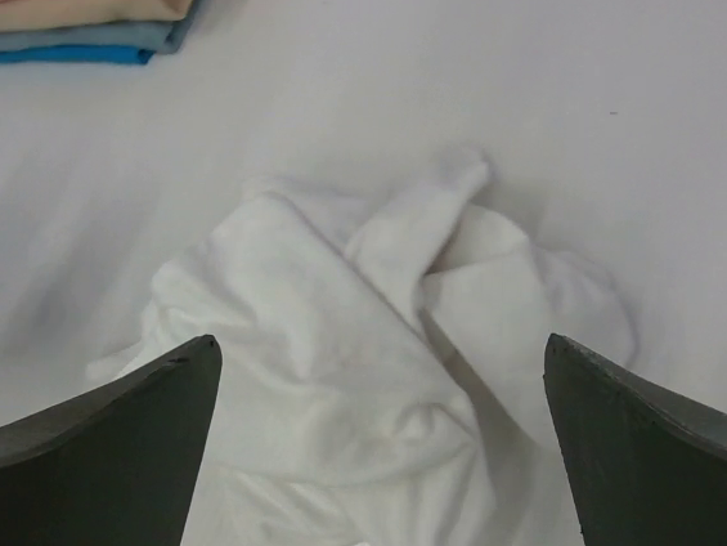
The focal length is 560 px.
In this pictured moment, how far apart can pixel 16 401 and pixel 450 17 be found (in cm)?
42.1

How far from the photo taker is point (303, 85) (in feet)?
1.44

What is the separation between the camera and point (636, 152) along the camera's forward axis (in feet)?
1.04

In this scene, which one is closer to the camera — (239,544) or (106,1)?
(239,544)

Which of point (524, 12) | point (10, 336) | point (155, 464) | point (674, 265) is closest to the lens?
point (155, 464)

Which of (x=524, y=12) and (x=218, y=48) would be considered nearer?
(x=524, y=12)

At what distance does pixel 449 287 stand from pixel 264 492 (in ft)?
0.50

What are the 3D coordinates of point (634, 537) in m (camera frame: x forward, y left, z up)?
(0.093, -0.047, -0.046)

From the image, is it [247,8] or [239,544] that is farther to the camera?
[247,8]

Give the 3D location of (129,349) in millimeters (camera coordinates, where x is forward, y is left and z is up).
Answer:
(383, 159, -52)

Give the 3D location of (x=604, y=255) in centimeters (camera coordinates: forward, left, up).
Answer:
(29.8, -13.2, 0.9)

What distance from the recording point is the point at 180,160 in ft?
1.47

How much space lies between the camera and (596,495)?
0.362ft

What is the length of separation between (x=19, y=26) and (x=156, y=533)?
22.23 inches

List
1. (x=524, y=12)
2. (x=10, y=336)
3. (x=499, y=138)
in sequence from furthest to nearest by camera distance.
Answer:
(x=10, y=336)
(x=524, y=12)
(x=499, y=138)

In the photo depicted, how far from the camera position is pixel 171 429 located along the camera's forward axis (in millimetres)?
116

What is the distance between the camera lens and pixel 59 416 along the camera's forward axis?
0.09 metres

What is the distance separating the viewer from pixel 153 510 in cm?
10.8

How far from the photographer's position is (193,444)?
5.11 inches

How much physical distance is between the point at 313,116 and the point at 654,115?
232 millimetres

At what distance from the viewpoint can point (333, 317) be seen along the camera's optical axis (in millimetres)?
263

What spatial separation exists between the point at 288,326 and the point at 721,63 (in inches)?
11.62

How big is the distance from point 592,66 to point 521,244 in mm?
159
